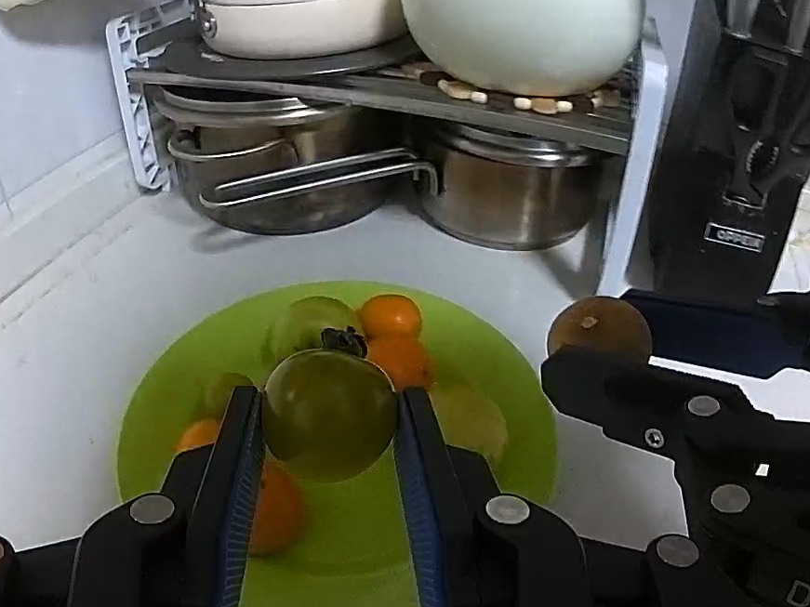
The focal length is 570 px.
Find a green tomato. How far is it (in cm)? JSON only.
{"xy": [326, 404], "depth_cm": 10.7}
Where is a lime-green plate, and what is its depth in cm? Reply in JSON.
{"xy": [342, 585], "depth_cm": 21.0}
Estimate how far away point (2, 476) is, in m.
0.265
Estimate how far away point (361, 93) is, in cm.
34.1
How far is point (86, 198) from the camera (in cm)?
45.0
